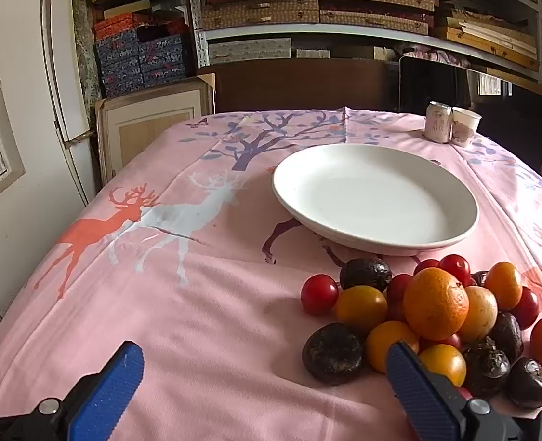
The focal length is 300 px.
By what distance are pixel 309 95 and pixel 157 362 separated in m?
1.346

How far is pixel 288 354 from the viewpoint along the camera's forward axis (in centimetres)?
19.1

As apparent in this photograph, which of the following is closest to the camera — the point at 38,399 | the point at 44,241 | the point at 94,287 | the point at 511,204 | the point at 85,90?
the point at 38,399

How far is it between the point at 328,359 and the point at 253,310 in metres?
0.081

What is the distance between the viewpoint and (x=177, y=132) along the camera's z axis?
70.6cm

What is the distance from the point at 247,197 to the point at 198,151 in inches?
8.81

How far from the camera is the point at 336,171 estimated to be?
42.5 centimetres

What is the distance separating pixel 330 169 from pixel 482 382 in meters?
0.346

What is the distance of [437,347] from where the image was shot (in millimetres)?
151

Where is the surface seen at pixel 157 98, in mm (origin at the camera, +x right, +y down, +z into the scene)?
(-544, -614, 1301)

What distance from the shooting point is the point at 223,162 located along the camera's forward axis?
0.504 m

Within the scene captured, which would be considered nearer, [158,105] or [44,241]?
[44,241]

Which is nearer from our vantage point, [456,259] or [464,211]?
[456,259]

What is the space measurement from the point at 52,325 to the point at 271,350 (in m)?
0.197

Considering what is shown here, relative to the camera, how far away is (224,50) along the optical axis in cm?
127.9

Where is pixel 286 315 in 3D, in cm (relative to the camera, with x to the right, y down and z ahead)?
(1.3, 7.4, 22.3)

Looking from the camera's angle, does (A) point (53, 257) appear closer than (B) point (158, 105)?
Yes

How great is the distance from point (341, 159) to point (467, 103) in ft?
3.975

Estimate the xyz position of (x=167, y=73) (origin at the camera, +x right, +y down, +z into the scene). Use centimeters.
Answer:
(-52.8, -79.3, 136.4)

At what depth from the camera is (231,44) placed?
1263 millimetres

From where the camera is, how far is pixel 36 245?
1.011 metres

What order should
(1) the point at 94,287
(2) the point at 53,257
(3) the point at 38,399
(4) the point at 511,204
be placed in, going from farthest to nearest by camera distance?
(4) the point at 511,204
(2) the point at 53,257
(1) the point at 94,287
(3) the point at 38,399

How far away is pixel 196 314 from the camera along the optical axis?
0.225 m
